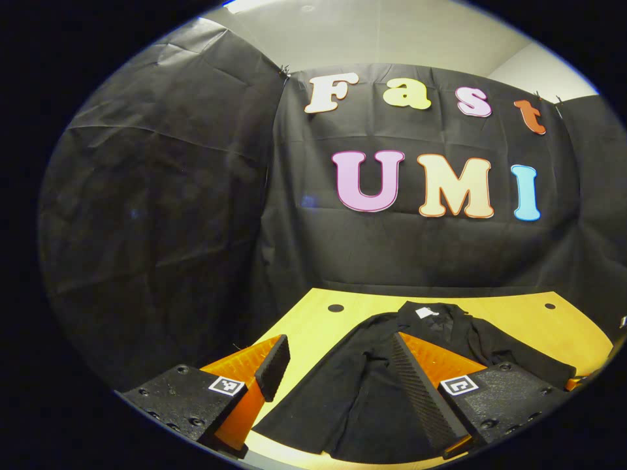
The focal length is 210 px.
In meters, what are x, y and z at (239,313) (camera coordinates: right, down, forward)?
(-0.305, 0.347, 0.737)

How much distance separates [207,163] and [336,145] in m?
0.56

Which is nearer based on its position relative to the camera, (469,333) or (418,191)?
(469,333)

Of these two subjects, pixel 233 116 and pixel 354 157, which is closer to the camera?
pixel 233 116

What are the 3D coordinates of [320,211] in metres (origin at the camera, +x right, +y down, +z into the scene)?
(0.029, -0.115, 0.899)

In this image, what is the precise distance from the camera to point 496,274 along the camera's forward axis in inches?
24.51

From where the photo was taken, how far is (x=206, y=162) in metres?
0.57

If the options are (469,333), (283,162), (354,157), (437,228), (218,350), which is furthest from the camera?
(283,162)

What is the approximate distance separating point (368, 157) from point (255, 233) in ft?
2.01

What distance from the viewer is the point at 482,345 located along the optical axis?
27.3 cm

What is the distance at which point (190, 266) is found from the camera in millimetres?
526

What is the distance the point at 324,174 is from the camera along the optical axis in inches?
34.80

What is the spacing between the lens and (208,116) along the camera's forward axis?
0.52 m

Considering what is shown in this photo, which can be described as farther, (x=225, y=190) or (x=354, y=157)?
(x=354, y=157)

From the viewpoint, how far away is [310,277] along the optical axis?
0.95m

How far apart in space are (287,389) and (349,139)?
1.00 metres

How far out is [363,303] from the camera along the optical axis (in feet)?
2.00

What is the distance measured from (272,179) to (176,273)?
26.00 inches

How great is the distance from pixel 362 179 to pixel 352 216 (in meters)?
0.18

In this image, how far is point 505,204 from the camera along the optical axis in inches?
22.97

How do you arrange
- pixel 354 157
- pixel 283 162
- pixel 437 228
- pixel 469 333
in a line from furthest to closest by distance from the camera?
pixel 283 162
pixel 354 157
pixel 437 228
pixel 469 333

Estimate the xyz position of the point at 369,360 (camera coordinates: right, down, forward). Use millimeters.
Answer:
(103, 289, 334)

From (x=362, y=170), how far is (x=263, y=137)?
51.3 centimetres
